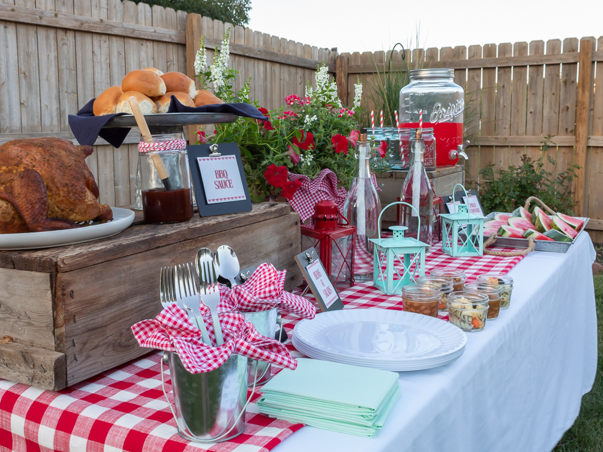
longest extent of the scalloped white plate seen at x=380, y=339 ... 28 cm.
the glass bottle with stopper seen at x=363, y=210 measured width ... 8 cm.
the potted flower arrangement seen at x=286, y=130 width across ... 41 cm.
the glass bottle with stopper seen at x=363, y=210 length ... 31 cm.
